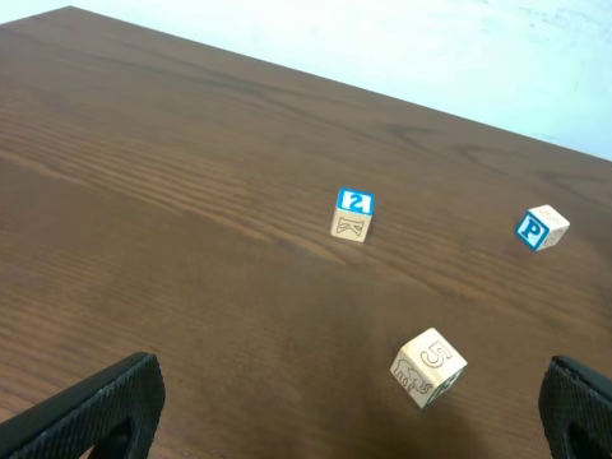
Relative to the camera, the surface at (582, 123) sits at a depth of 54 cm.
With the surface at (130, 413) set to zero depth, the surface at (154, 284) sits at 20 cm.
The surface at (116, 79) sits 50 cm from the camera.
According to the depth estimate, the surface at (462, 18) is 52 cm from the camera.
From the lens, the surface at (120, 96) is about 47 cm away.
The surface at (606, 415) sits 7 cm from the camera.
